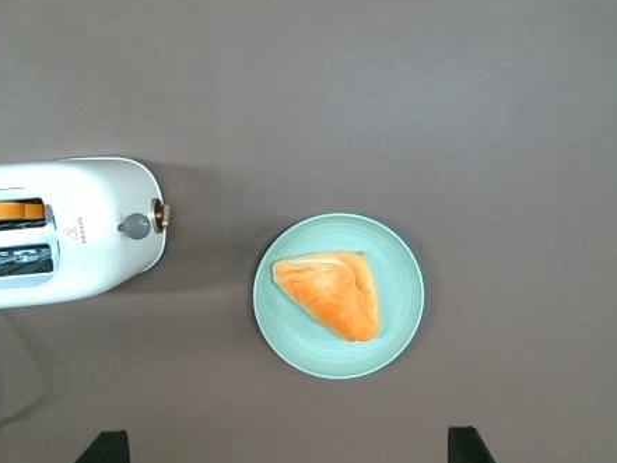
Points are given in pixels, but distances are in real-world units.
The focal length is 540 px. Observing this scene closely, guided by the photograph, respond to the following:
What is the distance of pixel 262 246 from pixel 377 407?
247 millimetres

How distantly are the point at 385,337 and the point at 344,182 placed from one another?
0.194 m

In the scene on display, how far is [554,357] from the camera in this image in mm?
653

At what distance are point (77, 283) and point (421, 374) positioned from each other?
0.408 metres

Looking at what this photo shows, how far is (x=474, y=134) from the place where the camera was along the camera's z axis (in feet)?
2.043

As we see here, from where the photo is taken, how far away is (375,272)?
2.101ft

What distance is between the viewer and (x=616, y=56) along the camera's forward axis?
1.991 feet

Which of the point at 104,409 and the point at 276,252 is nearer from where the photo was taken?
the point at 276,252

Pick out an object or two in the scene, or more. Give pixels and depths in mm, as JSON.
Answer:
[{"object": "toaster button", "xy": [135, 225], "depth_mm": 507}]

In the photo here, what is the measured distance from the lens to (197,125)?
63.1 centimetres

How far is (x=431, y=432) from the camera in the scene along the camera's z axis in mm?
670

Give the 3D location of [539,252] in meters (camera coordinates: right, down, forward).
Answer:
(0.278, 0.025, 0.637)

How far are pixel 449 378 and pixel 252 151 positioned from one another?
1.202 feet

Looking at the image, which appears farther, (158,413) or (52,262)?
(158,413)

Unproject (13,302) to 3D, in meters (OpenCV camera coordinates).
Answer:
(-0.271, 0.066, 0.500)

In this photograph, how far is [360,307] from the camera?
0.623m

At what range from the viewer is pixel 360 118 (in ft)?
2.048
